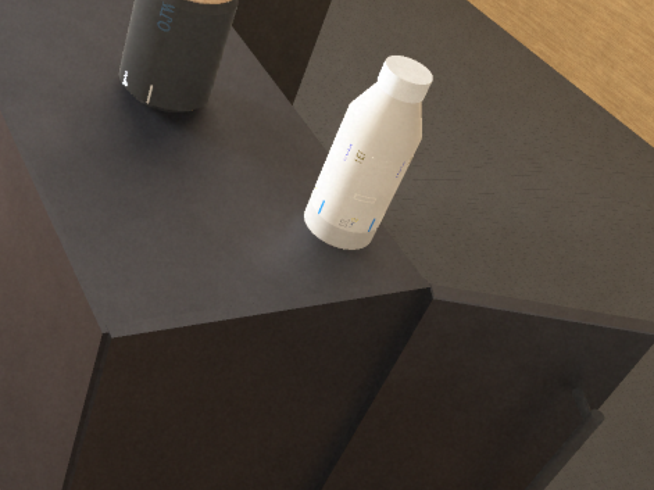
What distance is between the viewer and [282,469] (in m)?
0.682

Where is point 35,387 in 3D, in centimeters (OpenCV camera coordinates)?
(-18.9, 9.3, 58.2)

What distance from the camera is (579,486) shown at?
192.9 centimetres

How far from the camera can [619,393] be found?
221.1 centimetres

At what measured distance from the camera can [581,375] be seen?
2.179 feet

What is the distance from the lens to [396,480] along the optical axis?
0.727 metres

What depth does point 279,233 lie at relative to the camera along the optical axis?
0.584 m

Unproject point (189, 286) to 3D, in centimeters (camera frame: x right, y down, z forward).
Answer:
(-7.9, 2.4, 51.9)

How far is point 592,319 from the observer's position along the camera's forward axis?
63.0cm

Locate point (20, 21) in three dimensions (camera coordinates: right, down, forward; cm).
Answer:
(-22.5, -16.4, 66.7)

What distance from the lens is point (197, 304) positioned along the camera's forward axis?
20.11 inches

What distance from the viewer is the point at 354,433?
67.7 cm
